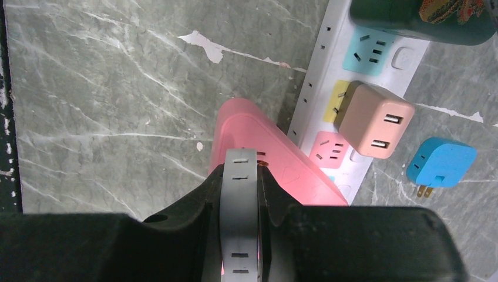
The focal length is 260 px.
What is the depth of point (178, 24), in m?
0.177
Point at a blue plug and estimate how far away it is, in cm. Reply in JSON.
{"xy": [445, 157], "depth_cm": 27.1}
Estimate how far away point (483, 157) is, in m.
0.309
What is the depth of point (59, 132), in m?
0.192
